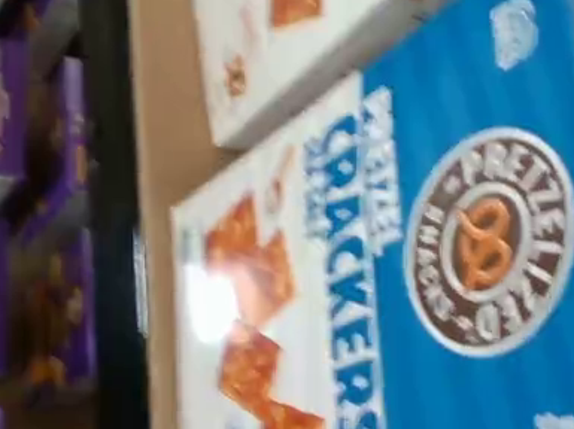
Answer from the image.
In camera coordinates, pixel (431, 112) has a depth of 0.245 meters.
From pixel (125, 176) to pixel (0, 109) it is 0.492 meters.
Of the two, pixel (278, 399) and pixel (461, 23), the farther is pixel (278, 399).
The camera sees pixel (227, 303) at a depth of 0.326 meters.
With pixel (125, 176) set to zero depth, pixel (0, 109) sits at 0.448 meters.
Pixel (461, 23) and pixel (227, 303) are 0.137 meters apart.
Measured from the camera, pixel (166, 262) is 0.375 meters away.
